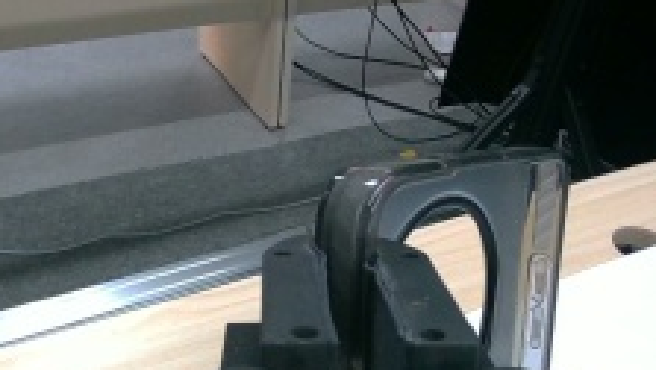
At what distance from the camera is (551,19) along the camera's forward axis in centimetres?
146.2

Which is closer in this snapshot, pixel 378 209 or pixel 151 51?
pixel 378 209

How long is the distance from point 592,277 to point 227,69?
1.74 m

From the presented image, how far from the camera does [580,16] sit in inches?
55.13

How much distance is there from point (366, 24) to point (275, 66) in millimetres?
886

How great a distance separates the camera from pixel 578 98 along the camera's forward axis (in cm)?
151.9

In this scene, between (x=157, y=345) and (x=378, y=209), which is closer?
(x=378, y=209)

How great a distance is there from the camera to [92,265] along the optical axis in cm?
133.7

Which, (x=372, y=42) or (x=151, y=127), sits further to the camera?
(x=372, y=42)

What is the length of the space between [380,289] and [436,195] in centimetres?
4.2

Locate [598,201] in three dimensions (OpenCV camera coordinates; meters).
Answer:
(0.222, 0.015, 0.542)

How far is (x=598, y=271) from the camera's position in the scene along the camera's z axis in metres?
0.44

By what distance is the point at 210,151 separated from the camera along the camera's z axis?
1.75 meters

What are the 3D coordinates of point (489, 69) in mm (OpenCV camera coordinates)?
(387, -276, 1604)

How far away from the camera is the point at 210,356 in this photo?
1.199 ft

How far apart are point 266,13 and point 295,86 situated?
1.435 feet

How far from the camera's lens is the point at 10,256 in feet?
4.37

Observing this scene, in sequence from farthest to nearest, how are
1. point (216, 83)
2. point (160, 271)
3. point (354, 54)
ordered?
point (354, 54) > point (216, 83) > point (160, 271)

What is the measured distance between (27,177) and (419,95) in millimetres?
1210

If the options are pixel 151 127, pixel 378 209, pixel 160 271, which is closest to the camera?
pixel 378 209

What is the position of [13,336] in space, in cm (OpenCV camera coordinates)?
(-60.0, 28.7, 115.5)

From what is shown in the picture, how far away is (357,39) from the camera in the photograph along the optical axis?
2448 millimetres
